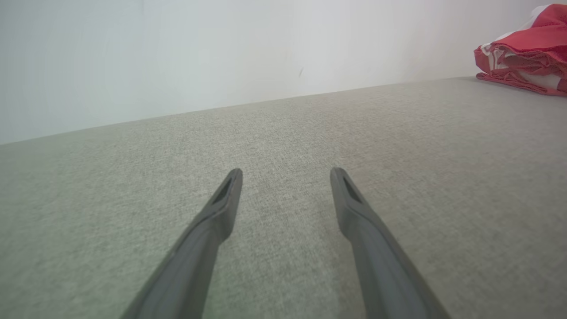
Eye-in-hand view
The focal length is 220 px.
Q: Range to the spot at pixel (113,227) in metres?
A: The depth is 0.111 m.
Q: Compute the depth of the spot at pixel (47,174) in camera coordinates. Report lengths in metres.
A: That's 0.156 m.
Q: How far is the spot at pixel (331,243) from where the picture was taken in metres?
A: 0.103 m.
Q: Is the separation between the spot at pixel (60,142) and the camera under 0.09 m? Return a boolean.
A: False
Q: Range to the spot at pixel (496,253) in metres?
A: Depth: 0.097 m.
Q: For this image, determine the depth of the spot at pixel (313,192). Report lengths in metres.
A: Roughly 0.130 m from the viewpoint.
